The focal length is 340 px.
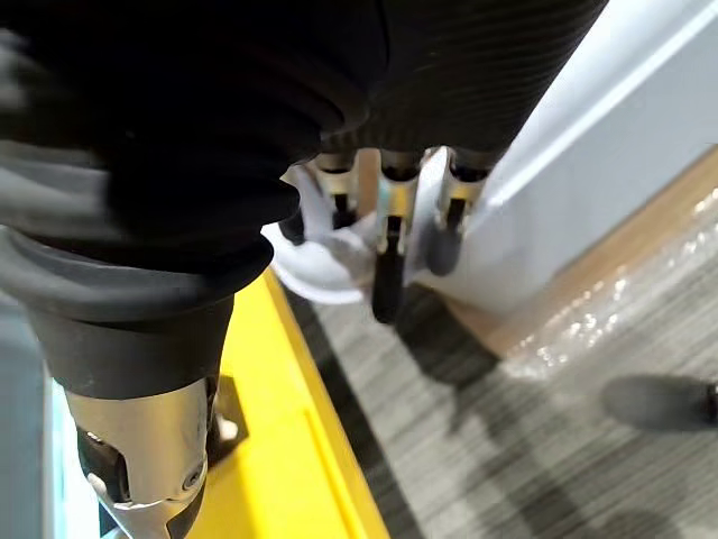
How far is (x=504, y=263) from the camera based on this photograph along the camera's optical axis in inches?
10.25

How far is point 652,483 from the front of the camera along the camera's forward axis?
1.345ft

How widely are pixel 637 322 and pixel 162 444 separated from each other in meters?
0.568

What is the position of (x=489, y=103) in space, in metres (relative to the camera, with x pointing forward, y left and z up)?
(0.090, -0.036, 0.048)

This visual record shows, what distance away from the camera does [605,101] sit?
0.538ft

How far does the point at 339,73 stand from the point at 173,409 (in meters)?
0.093

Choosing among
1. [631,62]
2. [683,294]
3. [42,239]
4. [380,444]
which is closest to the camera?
[42,239]

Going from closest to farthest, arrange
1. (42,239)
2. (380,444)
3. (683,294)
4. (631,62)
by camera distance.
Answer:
(42,239) → (631,62) → (683,294) → (380,444)

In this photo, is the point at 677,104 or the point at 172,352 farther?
the point at 677,104

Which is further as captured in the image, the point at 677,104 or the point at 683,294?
the point at 683,294

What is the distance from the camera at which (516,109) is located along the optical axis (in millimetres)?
92

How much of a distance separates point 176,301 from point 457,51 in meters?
0.079

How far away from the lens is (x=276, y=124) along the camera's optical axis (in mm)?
70

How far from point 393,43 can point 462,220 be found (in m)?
0.082

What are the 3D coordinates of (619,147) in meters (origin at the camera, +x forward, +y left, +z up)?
(0.199, -0.157, 0.081)

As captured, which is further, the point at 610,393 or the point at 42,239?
the point at 610,393

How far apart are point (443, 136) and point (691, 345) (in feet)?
1.727

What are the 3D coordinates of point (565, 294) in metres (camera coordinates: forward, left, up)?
(0.463, -0.290, -0.014)

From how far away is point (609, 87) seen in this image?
0.166 metres

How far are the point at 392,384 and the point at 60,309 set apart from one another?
0.577 m

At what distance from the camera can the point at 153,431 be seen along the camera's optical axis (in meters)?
0.094

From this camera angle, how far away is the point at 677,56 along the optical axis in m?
0.156

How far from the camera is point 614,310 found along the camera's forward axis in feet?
1.553
